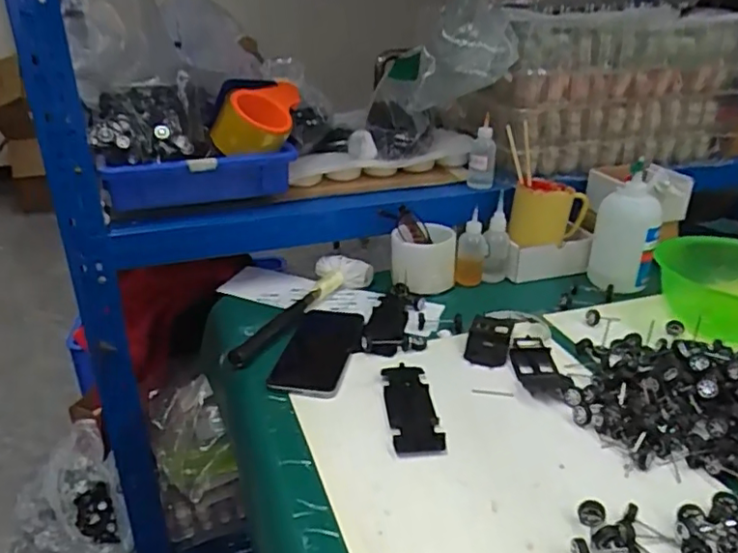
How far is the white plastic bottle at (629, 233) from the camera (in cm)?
81.2
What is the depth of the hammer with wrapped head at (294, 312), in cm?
75.6
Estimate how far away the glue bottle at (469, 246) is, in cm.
83.0
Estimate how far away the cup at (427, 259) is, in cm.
82.3
